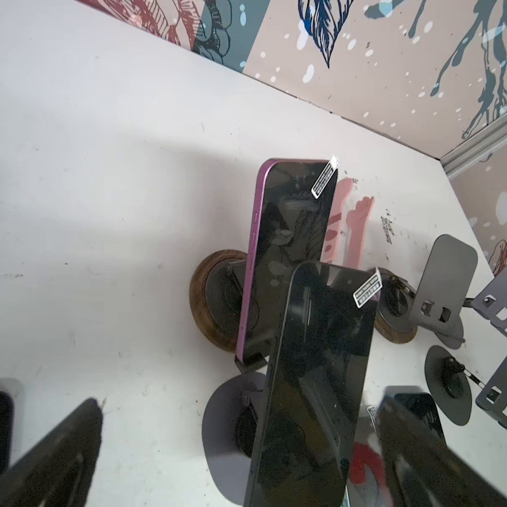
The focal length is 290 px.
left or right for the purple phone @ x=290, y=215 The purple phone @ x=290, y=215? right.
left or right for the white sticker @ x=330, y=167 The white sticker @ x=330, y=167? right.
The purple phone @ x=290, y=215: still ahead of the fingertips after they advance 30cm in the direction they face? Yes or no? No
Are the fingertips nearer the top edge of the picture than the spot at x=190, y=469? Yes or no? Yes.
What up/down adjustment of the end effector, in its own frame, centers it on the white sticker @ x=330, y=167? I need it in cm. You'd move 4.5cm up.
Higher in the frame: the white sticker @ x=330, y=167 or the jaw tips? The white sticker @ x=330, y=167 is higher in the frame.
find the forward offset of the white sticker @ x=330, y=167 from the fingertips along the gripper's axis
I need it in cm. 13.7cm.
